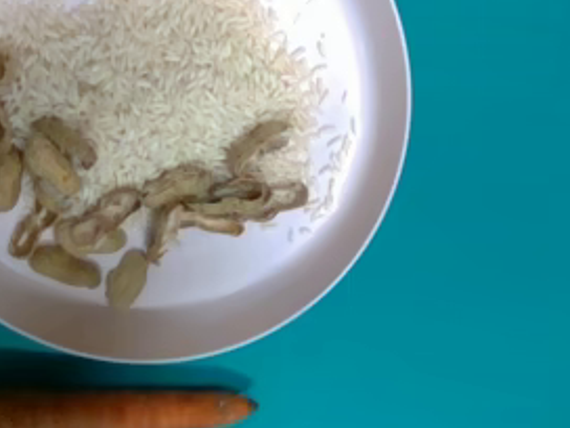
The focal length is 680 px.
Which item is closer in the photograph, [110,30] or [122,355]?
[110,30]

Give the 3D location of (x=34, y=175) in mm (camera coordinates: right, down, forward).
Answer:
(-89, -13, 241)

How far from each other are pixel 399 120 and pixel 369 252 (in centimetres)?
5.9

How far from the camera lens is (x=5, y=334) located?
10.38 inches

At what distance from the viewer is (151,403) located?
268 mm

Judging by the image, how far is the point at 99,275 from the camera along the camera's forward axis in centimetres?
26.1

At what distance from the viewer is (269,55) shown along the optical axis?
0.829 ft

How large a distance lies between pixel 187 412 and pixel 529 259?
0.161 meters

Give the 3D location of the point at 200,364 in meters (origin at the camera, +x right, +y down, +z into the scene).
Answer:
(-0.035, 0.063, 0.281)

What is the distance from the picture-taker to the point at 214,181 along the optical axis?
0.831 ft

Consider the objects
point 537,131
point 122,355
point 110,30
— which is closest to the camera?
point 110,30

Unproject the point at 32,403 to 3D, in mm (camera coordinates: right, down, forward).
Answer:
(-97, 73, 257)

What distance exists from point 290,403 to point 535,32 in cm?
18.4

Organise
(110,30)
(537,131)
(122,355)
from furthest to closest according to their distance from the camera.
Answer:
(537,131), (122,355), (110,30)

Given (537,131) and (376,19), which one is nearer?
(376,19)

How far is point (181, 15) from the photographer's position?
9.55 inches

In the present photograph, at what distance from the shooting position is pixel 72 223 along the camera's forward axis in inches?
9.84

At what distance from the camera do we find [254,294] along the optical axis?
271 mm

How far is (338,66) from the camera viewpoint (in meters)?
0.262

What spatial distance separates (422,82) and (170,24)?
3.94 inches

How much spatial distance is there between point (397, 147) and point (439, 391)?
0.390 feet

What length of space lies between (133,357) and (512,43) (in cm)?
19.4

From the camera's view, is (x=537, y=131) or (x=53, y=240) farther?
(x=537, y=131)
